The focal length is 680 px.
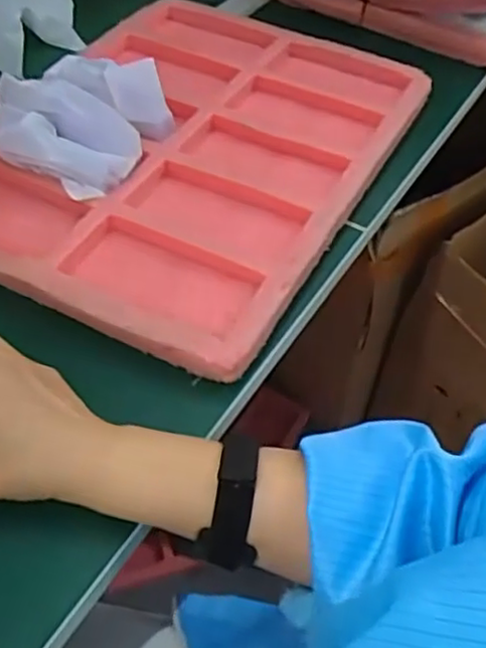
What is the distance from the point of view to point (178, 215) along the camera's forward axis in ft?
1.814

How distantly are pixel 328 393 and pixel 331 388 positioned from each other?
0.045ft

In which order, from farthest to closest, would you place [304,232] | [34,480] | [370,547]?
[304,232] > [34,480] > [370,547]

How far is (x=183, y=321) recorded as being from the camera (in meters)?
0.479

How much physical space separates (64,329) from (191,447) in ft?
0.509

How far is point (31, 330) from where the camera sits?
0.504 m

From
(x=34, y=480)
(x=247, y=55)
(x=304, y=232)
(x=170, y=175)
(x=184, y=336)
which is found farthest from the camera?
(x=247, y=55)

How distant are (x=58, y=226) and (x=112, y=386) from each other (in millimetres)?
161

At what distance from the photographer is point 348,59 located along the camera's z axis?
2.279 feet

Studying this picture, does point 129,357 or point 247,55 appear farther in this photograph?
point 247,55

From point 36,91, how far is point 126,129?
0.082 m

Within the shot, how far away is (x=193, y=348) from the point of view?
0.456 meters

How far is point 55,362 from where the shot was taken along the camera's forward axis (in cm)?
49.1

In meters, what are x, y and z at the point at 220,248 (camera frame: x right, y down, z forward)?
(-0.017, -0.058, 0.517)

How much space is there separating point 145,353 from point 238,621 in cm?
20.7

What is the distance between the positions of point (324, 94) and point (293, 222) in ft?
0.571

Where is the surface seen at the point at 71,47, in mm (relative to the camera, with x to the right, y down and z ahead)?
(-192, -311, 759)

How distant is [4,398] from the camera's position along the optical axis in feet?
1.281

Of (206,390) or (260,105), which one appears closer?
(206,390)

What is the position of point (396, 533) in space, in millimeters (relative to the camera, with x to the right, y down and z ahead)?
(77, 104, 336)

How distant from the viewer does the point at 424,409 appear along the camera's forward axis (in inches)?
41.46

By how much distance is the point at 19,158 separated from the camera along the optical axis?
0.551 meters

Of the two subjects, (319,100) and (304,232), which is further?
(319,100)
